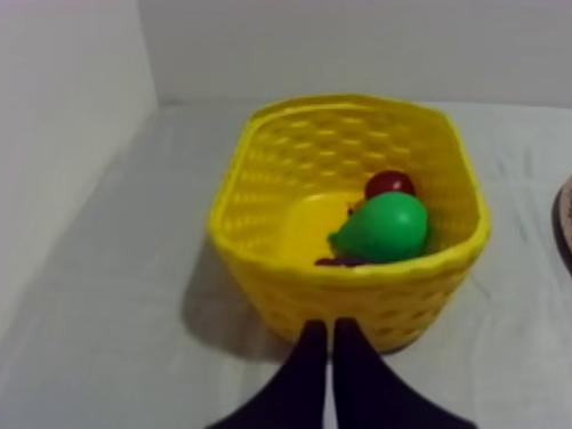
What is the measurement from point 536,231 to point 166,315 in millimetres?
354

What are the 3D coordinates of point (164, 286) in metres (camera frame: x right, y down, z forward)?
(-0.108, 0.064, 0.381)

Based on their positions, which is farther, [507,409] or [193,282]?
[193,282]

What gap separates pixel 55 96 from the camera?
436 millimetres

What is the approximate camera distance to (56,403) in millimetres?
289

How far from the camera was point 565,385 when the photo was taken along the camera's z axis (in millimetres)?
258

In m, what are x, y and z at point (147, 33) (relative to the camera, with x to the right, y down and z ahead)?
(-0.221, -0.284, 0.631)

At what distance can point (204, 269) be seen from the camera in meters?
0.391

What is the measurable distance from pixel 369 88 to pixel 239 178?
1.265ft

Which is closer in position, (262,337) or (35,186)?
(262,337)

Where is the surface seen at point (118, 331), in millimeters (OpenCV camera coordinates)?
(-143, 98, 345)

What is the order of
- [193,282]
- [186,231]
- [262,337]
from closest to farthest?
1. [262,337]
2. [193,282]
3. [186,231]

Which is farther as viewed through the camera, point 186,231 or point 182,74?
point 182,74

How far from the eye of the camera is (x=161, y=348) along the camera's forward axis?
0.328 m

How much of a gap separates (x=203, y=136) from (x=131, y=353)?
348mm

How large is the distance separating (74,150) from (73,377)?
28.0 cm

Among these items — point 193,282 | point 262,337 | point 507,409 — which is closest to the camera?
point 507,409

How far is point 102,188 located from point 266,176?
253 mm

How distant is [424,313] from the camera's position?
27.4 cm

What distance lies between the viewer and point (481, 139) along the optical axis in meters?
0.527

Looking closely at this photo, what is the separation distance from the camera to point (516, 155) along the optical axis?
491 mm

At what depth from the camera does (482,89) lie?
60.8 cm

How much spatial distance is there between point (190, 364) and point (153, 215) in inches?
7.95
